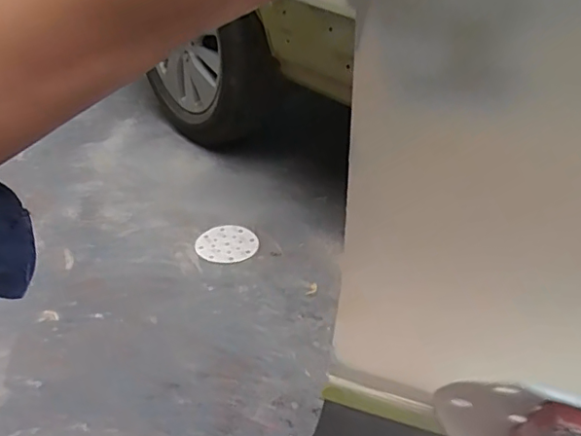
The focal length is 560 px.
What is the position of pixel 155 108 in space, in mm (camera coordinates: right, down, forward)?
(-464, -373, 1885)

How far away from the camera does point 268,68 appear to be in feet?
4.80

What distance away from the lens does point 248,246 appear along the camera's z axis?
1.29 metres

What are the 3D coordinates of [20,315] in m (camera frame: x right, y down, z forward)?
(-0.552, 0.200, 1.083)

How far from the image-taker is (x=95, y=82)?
0.22 metres

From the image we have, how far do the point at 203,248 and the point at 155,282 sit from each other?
0.485 feet

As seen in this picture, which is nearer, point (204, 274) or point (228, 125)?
point (204, 274)

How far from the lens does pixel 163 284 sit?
1187 mm

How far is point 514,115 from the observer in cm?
22.8

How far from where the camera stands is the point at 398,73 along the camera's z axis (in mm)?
224

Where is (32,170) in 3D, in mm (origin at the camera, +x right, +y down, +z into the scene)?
(-721, -133, 1500)

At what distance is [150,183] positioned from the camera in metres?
1.51

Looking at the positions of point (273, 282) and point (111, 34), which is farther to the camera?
point (273, 282)

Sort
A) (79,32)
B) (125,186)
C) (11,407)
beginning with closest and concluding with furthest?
(79,32) < (11,407) < (125,186)

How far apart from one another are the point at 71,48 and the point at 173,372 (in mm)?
863

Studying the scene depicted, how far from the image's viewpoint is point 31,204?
1376 millimetres

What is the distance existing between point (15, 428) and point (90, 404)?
0.12m

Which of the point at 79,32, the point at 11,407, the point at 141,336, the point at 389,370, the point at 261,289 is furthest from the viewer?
the point at 261,289

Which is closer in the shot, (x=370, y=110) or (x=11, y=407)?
(x=370, y=110)

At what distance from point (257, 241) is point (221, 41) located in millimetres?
524

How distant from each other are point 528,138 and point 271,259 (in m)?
1.04

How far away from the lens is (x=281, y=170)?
155.9cm

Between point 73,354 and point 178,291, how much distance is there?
0.839 ft
